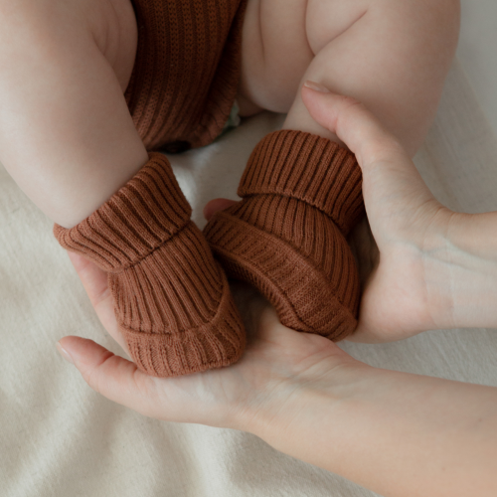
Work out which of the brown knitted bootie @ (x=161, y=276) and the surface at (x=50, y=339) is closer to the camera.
the brown knitted bootie @ (x=161, y=276)

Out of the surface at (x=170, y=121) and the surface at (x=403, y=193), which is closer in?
the surface at (x=403, y=193)

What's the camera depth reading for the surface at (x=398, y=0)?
14.9 inches

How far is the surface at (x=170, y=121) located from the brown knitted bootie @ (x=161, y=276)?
5.3 inches

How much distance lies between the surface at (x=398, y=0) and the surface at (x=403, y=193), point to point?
4.4 inches

